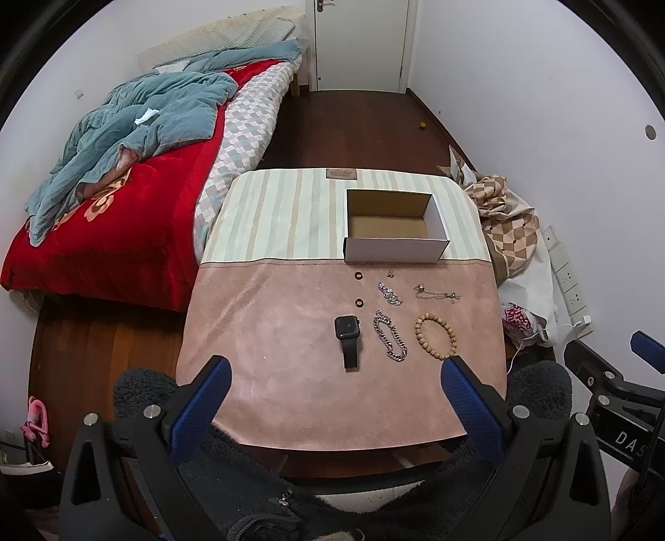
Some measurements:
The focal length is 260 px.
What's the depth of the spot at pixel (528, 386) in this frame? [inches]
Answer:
12.0
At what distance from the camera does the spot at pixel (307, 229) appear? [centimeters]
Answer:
50.0
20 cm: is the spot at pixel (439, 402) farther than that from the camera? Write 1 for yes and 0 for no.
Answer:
1
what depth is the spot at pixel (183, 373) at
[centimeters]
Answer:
35.7
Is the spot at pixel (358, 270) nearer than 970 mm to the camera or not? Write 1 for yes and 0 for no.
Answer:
1
